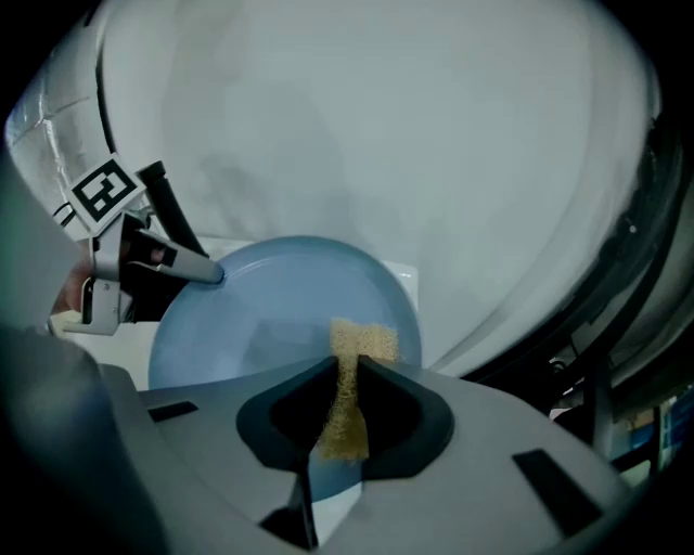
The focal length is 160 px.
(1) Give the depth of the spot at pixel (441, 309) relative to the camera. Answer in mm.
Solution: ~239 mm
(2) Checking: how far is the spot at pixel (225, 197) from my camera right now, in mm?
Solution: ~207 mm
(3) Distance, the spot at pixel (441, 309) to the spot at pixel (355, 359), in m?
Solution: ~0.195 m
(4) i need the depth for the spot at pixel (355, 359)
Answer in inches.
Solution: ~4.3 in
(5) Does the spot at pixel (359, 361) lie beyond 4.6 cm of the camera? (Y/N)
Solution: Y
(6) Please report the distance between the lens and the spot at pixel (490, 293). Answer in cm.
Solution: ~19.0 cm
